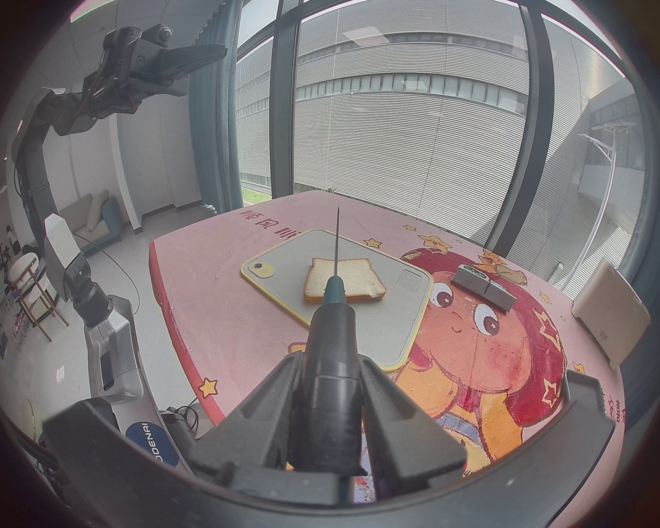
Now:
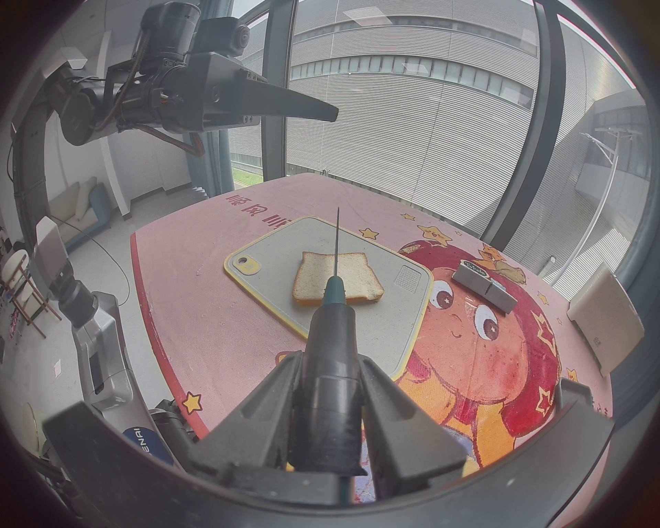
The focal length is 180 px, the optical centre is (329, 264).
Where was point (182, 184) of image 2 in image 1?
[192, 201]
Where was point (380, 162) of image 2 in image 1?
[383, 179]
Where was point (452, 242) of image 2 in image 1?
[452, 249]
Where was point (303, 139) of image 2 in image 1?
[309, 158]
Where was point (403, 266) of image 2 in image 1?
[404, 270]
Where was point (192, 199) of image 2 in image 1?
[203, 215]
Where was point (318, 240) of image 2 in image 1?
[326, 249]
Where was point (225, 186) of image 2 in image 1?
[234, 204]
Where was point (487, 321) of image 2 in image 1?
[487, 318]
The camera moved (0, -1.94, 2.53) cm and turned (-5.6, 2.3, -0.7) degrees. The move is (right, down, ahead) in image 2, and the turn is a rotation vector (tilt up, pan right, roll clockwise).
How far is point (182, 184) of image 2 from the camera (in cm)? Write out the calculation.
Same point in image 1: (192, 201)
Lens distortion: too large to triangulate
Estimated depth ~ 205.9 cm
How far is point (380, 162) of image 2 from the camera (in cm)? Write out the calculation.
Same point in image 1: (383, 179)
Lens distortion: too large to triangulate
Estimated depth ~ 86.3 cm
